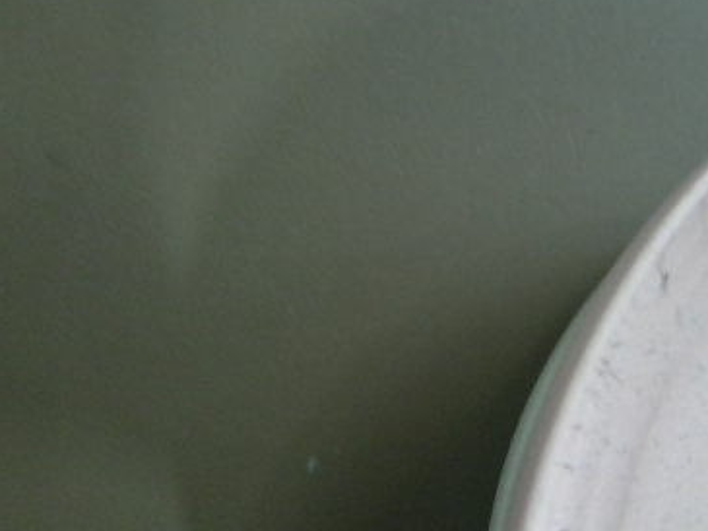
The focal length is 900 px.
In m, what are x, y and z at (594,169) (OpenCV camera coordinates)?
(0.061, -0.024, 0.224)

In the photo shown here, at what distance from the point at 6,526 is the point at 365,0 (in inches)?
5.33

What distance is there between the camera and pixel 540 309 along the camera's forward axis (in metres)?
0.220

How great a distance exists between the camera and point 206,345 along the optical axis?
0.659 ft

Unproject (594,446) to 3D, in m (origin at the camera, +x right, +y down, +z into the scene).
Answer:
(0.049, 0.037, 0.183)

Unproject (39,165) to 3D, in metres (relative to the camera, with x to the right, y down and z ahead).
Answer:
(-0.065, -0.021, 0.192)

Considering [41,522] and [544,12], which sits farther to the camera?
[544,12]

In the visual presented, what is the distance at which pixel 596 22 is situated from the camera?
22.2 centimetres

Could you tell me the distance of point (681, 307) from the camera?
18.8 cm

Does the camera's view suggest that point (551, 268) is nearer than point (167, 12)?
No

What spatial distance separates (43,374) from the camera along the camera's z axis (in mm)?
193

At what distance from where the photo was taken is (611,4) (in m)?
0.223

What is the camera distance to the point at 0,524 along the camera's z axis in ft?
0.631

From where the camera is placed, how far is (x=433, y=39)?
0.211 metres

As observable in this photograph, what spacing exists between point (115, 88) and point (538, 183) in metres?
0.101

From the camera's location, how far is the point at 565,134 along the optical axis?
0.222 metres

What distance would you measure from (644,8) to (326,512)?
14.7 centimetres

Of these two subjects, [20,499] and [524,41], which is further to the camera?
[524,41]

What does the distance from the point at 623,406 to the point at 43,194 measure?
128mm

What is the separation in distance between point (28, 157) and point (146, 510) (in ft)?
0.255

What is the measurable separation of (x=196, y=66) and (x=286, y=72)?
0.019 m
